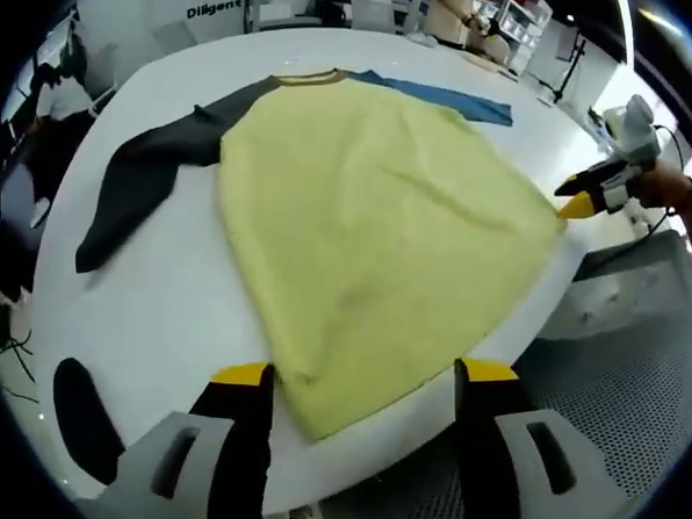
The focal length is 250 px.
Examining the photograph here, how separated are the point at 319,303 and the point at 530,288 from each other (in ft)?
0.61

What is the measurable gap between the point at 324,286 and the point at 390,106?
28.1 centimetres

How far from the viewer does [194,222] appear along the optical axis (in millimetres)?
169

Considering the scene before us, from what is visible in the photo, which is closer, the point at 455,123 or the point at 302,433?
the point at 302,433

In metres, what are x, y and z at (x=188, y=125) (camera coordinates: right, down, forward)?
(-0.195, -0.160, 0.223)

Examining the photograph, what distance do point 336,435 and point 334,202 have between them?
16.5 centimetres

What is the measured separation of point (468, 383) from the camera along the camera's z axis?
0.08 meters

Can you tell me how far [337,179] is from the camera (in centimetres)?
20.5

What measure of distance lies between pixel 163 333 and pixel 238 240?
0.286 ft

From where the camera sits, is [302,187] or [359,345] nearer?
[359,345]

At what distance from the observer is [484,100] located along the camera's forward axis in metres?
0.41

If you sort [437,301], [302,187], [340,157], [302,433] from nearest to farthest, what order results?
[302,433], [437,301], [302,187], [340,157]

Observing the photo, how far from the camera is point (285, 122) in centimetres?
24.2

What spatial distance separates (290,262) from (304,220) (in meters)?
0.04

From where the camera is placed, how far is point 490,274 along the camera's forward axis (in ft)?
0.59

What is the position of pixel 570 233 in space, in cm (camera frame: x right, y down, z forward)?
(31.0, -3.4, 23.4)

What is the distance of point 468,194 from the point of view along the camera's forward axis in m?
0.22

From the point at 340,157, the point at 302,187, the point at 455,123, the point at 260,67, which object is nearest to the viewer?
the point at 302,187

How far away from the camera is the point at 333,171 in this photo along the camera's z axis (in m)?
0.21

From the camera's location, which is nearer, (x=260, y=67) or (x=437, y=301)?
(x=437, y=301)

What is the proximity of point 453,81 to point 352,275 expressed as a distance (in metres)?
0.60

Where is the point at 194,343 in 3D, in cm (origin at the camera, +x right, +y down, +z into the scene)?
(-9.6, 5.3, 12.8)

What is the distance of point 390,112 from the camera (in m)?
0.28
